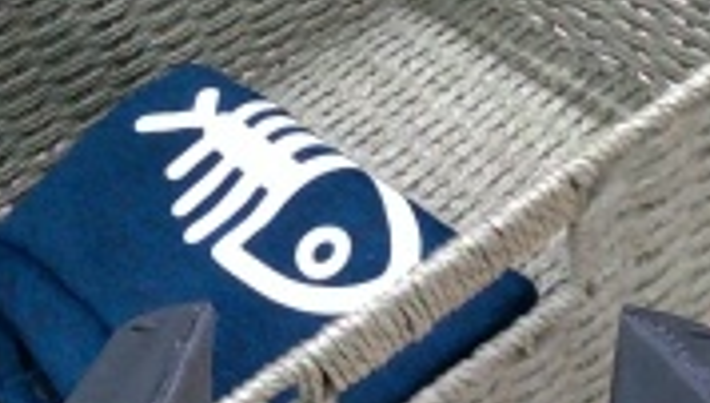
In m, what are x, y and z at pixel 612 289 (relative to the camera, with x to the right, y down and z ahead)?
(0.077, 0.027, 0.262)

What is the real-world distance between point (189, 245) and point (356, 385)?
9.5cm

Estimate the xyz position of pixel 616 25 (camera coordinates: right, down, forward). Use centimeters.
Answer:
(12.0, -8.0, 41.6)

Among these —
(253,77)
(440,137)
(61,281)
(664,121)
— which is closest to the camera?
(664,121)

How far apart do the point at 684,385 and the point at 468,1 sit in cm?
43.0

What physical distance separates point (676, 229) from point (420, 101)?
7.64 inches

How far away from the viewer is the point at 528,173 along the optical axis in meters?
0.39

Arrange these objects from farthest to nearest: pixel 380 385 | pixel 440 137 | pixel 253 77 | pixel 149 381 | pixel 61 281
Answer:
pixel 253 77 → pixel 440 137 → pixel 61 281 → pixel 380 385 → pixel 149 381

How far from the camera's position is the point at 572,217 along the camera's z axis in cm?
23.0

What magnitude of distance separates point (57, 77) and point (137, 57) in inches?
1.56

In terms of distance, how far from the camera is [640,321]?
0.307 ft

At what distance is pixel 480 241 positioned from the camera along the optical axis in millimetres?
213

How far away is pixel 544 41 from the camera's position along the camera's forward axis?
1.498 feet

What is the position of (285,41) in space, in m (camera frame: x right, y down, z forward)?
(-0.037, -0.083, 0.468)

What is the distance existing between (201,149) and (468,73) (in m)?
0.15

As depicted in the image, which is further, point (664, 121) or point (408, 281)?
point (664, 121)

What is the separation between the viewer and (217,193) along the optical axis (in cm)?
34.5

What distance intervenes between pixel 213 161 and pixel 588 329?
169 mm

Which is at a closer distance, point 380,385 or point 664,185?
point 664,185

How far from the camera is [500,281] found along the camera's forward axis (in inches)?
11.37

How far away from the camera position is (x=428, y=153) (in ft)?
1.36

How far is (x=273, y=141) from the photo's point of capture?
0.35 meters

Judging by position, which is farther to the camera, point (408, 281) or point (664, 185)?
point (664, 185)
